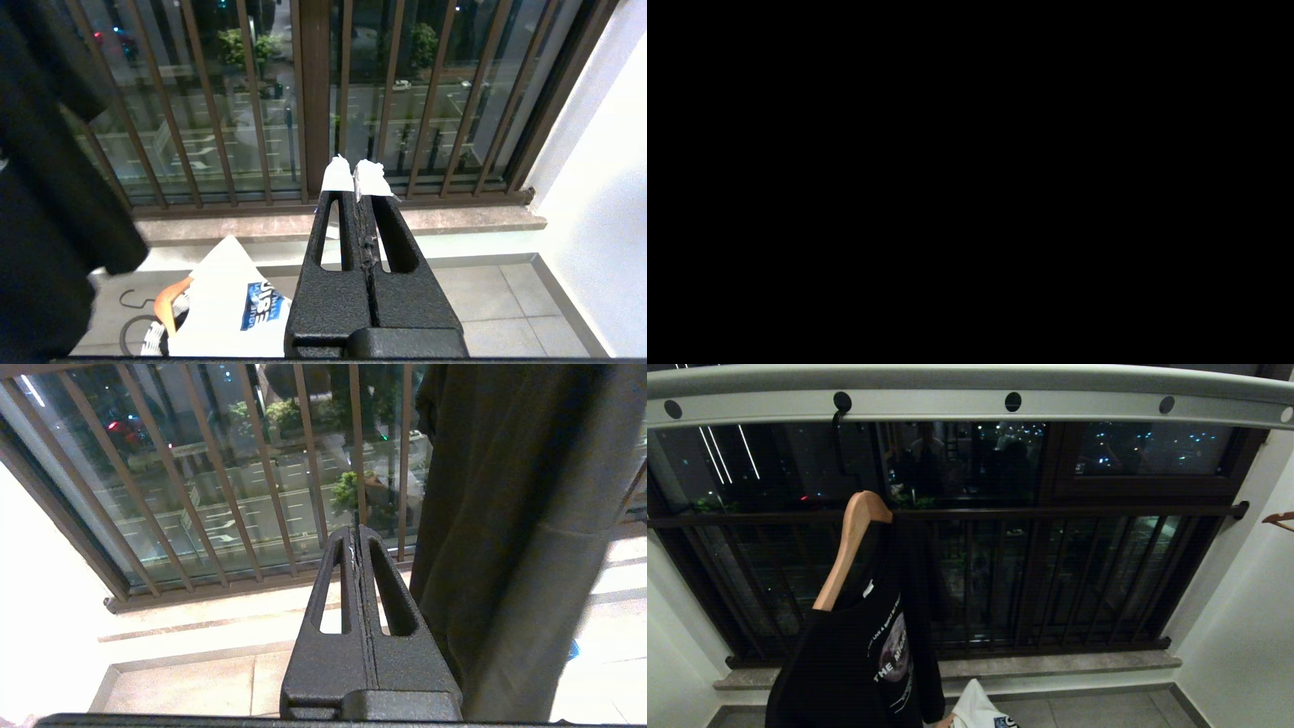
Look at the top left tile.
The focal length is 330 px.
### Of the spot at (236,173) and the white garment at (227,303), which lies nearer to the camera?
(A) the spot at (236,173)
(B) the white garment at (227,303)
B

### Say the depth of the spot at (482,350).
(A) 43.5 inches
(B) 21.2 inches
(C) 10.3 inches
A

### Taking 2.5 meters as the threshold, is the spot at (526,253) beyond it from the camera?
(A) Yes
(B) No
B

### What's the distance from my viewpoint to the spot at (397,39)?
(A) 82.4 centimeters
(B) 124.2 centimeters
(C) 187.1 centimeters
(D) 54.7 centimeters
A

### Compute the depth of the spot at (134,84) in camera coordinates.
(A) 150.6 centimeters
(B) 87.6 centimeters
B

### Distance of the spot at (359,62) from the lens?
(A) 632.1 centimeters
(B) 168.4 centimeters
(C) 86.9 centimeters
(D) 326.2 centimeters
C

